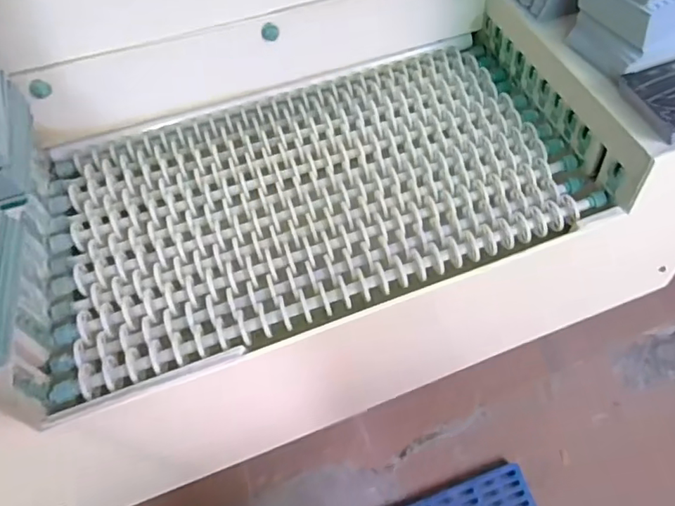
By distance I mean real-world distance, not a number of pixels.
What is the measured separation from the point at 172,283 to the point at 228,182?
162 millimetres

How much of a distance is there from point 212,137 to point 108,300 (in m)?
0.277

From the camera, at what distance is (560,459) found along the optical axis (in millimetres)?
1329

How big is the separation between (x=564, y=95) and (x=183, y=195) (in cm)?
53.4

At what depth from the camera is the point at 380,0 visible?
2.657 ft

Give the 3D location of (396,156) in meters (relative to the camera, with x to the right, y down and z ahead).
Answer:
(0.085, -0.137, 0.757)

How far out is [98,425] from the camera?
739mm

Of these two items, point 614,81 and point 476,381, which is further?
point 476,381

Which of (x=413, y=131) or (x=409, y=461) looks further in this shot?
(x=409, y=461)

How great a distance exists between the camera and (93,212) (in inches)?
29.96

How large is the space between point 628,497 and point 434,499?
1.549ft

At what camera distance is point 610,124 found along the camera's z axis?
2.050 feet

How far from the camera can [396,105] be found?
2.671 ft

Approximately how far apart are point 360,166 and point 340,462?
89.7 centimetres

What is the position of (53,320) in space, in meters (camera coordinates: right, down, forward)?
(-0.322, 0.074, 0.687)

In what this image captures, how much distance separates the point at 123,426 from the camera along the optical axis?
2.470ft

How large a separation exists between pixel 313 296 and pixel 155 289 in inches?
7.38

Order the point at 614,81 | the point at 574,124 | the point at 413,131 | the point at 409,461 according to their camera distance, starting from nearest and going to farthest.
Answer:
the point at 614,81
the point at 574,124
the point at 413,131
the point at 409,461

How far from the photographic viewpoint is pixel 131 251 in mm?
719

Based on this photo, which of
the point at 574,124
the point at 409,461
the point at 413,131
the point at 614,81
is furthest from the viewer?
the point at 409,461

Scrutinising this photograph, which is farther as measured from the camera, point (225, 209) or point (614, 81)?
point (225, 209)

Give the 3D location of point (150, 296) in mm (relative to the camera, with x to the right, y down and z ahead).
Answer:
(-215, 48, 680)

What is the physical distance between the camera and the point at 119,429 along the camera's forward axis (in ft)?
2.465
